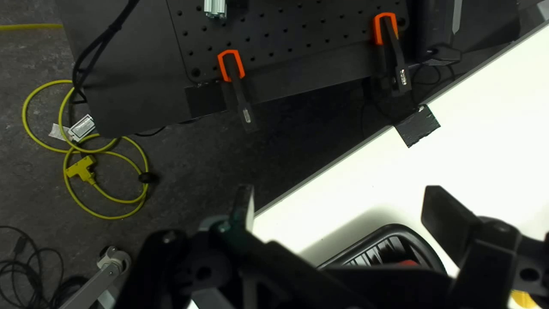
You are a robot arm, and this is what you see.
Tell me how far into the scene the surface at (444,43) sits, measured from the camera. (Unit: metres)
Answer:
0.411 metres or so.
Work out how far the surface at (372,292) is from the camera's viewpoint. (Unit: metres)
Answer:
I'd say 0.086 metres.
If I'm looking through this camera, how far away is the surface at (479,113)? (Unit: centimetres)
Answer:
I'd say 41.7 centimetres.
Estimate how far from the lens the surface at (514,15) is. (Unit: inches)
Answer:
The surface at (514,15) sits about 17.9 inches away.
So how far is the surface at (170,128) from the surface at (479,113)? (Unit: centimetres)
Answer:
It comes to 106.7 centimetres.
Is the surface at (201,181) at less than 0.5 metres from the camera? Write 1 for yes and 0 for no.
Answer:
0
